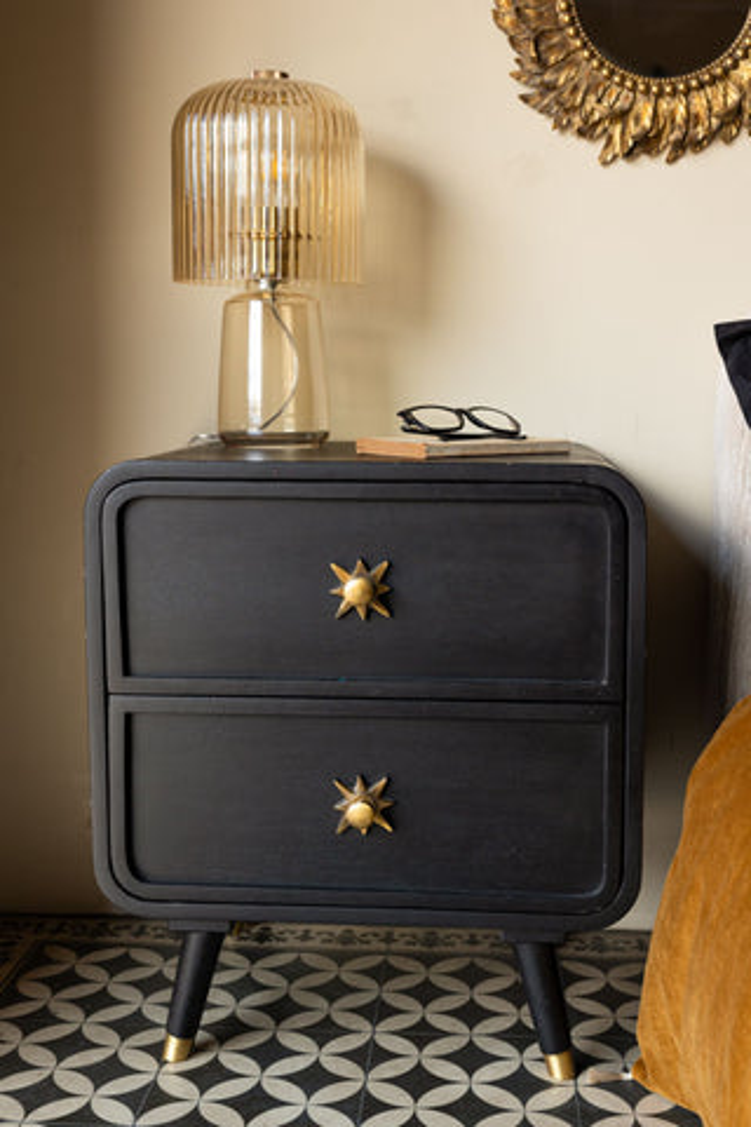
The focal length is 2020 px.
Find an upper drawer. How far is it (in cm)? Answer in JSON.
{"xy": [440, 581], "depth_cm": 166.8}
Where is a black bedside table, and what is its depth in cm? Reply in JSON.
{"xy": [369, 698], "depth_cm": 168.3}
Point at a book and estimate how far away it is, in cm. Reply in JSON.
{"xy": [456, 447], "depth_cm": 167.5}
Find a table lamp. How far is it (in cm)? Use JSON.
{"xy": [271, 240], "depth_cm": 180.7}
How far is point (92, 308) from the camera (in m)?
2.007
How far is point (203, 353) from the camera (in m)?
2.004
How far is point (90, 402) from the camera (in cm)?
202.1
